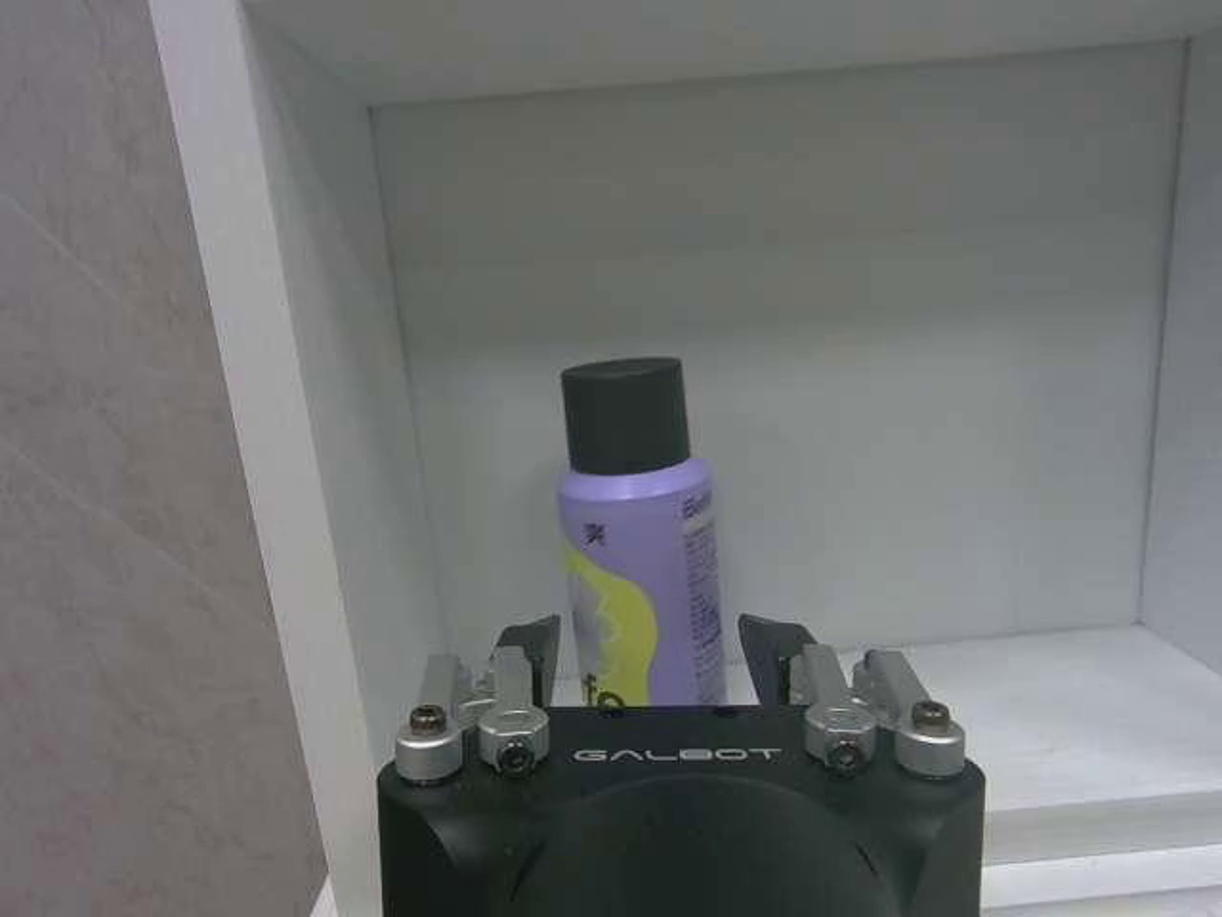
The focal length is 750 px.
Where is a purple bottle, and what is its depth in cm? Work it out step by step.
Position in the image: (634, 491)
Edges: (565, 538), (712, 528)
Size in pixels = sqrt((712 - 565)^2 + (538 - 528)^2) = 147 px
True size: about 4.1 cm
Distance from the camera = focal length * true size / size in pixels = 750 * 4.1 / 147 = 20.9 cm
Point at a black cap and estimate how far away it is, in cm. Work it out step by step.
Position in the image: (625, 411)
Edges: (567, 422), (683, 410)
Size in pixels = sqrt((683 - 567)^2 + (422 - 410)^2) = 117 px
True size: about 3.2 cm
Distance from the camera = focal length * true size / size in pixels = 750 * 3.2 / 117 = 20.5 cm
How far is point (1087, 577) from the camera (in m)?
0.278
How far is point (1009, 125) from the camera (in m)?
0.243
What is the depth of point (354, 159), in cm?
21.5
